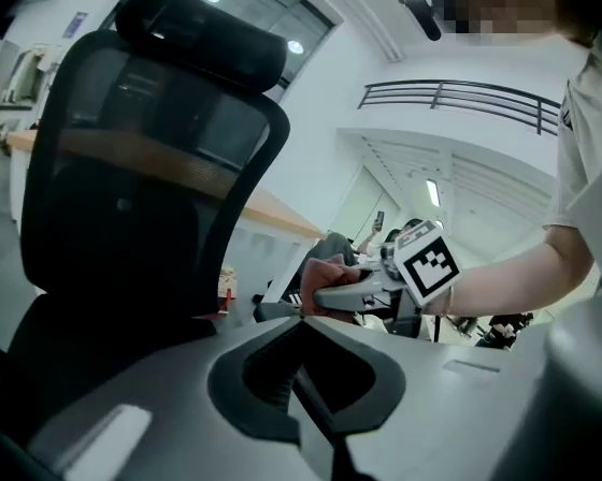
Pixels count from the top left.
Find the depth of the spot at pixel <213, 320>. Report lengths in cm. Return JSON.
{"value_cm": 81.3}
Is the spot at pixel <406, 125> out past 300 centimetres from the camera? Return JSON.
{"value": false}
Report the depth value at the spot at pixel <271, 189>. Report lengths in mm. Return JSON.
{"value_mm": 2656}
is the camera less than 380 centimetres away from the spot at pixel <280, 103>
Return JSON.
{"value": true}
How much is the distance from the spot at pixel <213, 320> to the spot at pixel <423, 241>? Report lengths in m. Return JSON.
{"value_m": 1.024}
